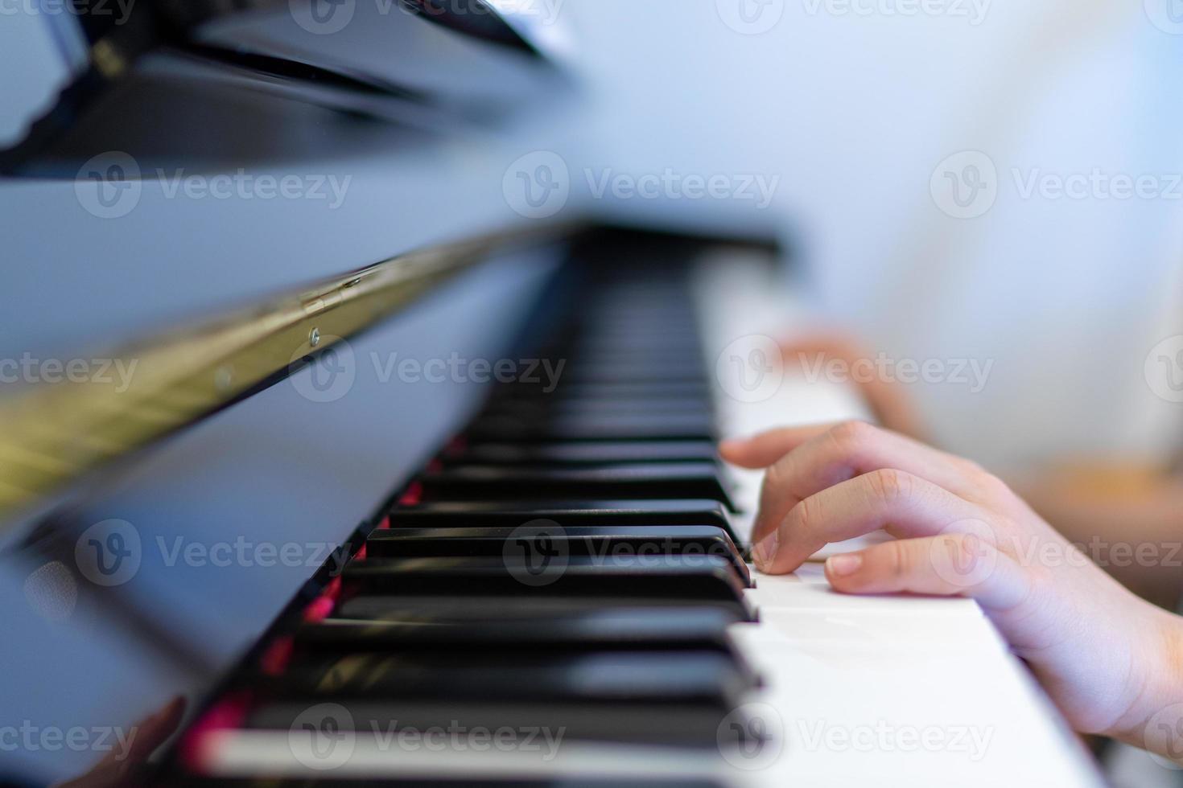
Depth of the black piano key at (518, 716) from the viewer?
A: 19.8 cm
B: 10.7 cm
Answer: A
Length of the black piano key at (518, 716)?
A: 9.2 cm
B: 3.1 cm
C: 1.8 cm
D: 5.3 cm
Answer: A
